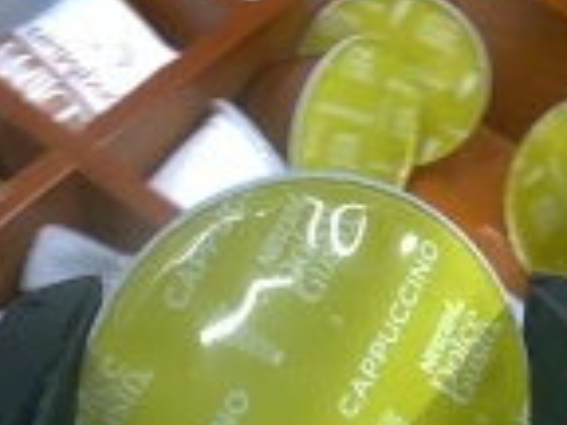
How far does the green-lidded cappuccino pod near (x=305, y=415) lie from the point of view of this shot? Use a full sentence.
The green-lidded cappuccino pod near (x=305, y=415) lies at roughly 8.2cm from the camera.
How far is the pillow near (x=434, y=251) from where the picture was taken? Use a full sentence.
I can't see the pillow here.
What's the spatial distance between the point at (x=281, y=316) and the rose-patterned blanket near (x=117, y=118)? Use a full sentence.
No rose-patterned blanket in view, so I can't say.
